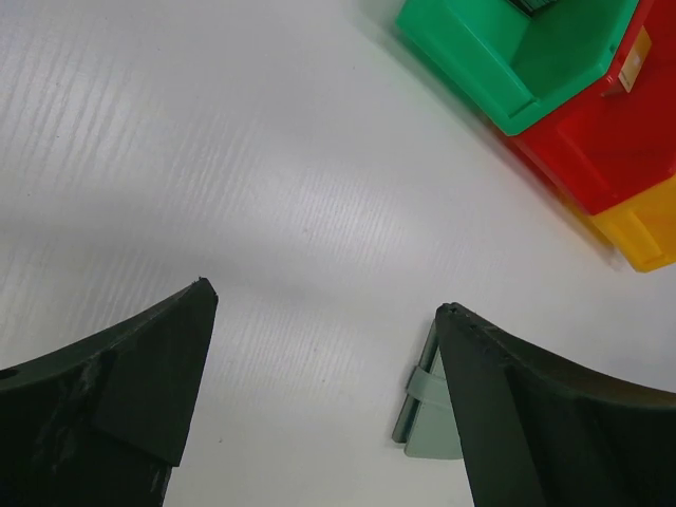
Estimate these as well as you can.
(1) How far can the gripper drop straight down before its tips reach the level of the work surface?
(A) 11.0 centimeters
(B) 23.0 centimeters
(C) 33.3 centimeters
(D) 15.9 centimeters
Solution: (A)
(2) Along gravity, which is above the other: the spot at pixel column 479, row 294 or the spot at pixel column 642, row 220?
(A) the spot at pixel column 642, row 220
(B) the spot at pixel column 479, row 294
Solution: (A)
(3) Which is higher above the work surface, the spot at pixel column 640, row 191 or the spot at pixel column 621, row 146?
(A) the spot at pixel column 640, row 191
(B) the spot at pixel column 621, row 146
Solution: (A)
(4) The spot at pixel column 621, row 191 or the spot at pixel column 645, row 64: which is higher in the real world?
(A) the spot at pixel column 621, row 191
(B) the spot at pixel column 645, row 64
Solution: (A)
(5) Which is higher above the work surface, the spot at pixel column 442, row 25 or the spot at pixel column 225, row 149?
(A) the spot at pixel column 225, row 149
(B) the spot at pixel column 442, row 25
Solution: (B)
